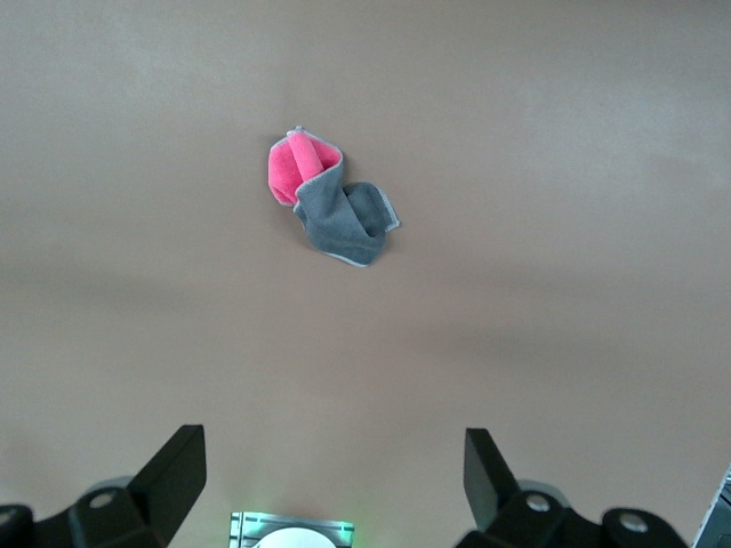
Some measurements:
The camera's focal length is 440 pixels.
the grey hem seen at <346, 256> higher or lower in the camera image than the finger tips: higher
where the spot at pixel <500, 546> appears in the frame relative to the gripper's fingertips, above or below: below
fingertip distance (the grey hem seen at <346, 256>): 42.3 cm
